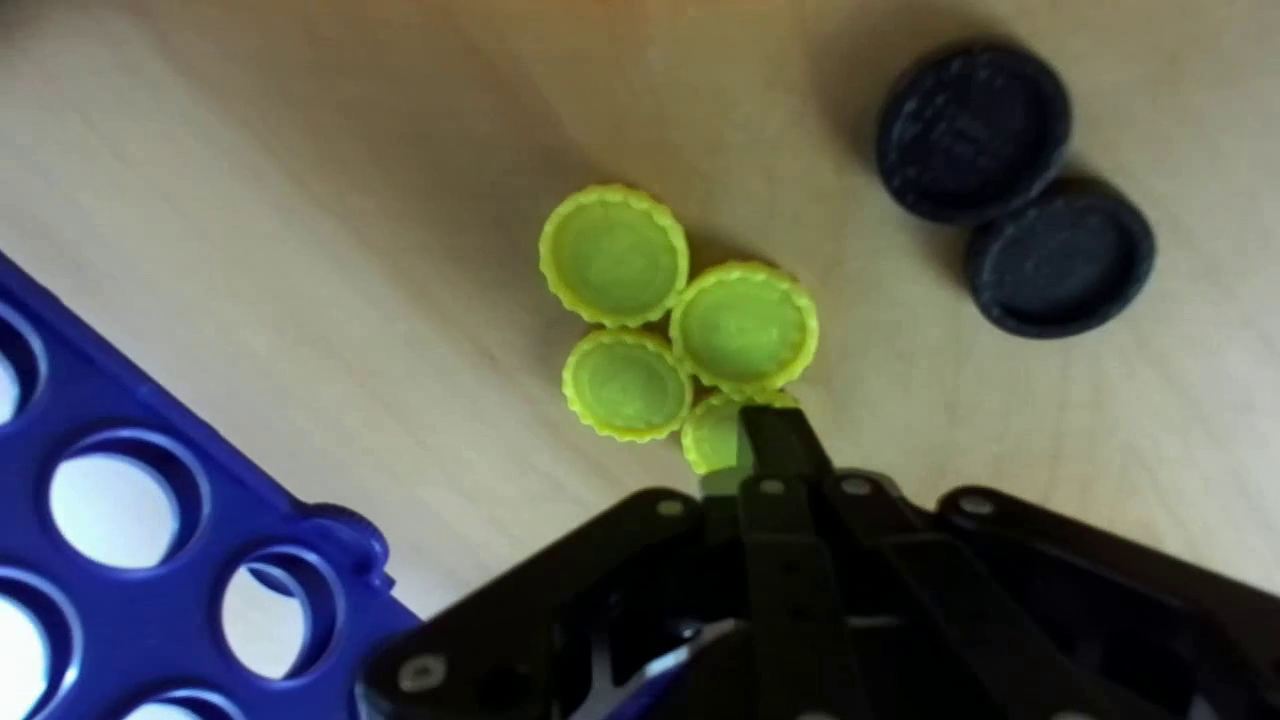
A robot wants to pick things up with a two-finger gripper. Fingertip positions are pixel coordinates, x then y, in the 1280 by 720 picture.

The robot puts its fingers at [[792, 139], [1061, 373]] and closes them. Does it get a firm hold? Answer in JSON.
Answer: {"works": false, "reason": "slips"}

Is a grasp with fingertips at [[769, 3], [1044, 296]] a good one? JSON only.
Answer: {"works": false, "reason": "slips"}

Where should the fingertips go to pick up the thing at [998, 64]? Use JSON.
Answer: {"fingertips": [[911, 1], [1090, 358]]}

